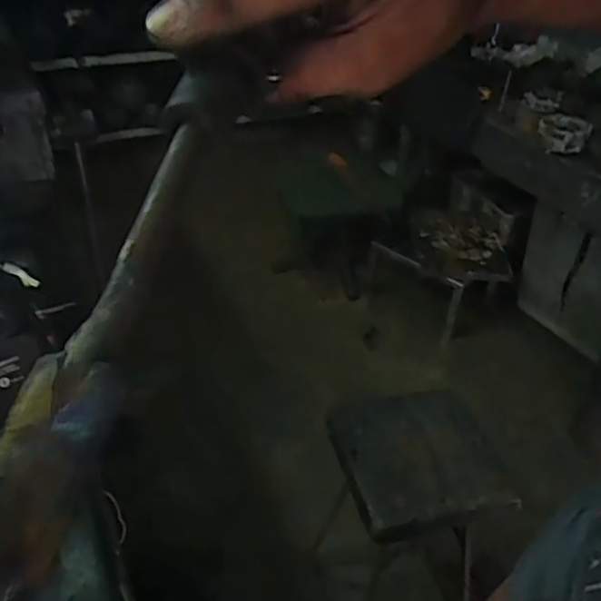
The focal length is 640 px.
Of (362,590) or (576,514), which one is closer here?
(576,514)

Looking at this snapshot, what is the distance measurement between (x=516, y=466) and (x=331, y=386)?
585mm

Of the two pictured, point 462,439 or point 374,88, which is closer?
point 374,88

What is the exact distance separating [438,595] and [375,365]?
808 millimetres

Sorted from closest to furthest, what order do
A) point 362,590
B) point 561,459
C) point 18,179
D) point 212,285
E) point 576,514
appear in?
point 576,514, point 18,179, point 362,590, point 561,459, point 212,285

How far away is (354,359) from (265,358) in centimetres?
30.4

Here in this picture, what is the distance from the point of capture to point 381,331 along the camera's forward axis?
2.22 metres

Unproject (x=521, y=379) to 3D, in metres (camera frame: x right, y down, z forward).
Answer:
(0.733, 0.264, 2.113)

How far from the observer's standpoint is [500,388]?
82.64 inches

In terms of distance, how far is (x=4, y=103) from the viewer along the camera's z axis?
77.0cm

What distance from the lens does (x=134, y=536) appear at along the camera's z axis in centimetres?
136.9

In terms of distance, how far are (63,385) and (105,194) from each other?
850mm

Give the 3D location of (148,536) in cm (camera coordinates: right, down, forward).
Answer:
(-33.0, 51.1, 138.2)

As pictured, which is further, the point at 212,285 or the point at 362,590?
the point at 212,285

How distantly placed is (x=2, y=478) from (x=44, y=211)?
0.80 metres

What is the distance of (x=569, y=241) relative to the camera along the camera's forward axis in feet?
6.69

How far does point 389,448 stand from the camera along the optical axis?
1.06 meters

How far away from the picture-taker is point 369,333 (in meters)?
2.21

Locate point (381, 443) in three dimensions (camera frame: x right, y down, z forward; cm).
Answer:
(13.7, 24.1, 107.2)

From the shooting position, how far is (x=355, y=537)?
1.47 m

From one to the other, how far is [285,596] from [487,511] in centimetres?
60.2

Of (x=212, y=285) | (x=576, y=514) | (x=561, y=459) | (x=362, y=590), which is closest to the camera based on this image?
(x=576, y=514)

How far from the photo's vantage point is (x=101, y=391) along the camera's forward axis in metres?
0.15
